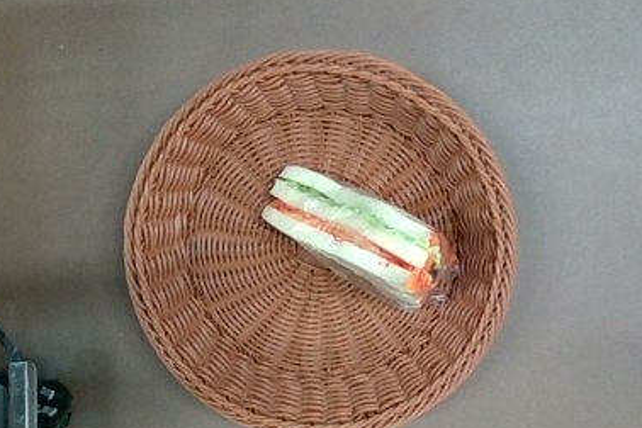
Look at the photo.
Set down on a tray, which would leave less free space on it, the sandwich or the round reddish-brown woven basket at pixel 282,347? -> the round reddish-brown woven basket
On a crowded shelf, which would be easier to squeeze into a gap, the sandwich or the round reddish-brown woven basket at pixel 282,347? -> the sandwich
